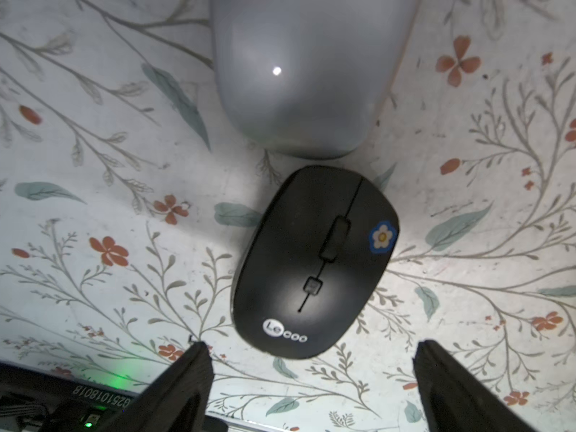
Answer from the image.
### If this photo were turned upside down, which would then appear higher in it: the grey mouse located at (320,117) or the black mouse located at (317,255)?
The black mouse.

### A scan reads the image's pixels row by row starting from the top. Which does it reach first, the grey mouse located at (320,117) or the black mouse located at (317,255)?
The grey mouse.

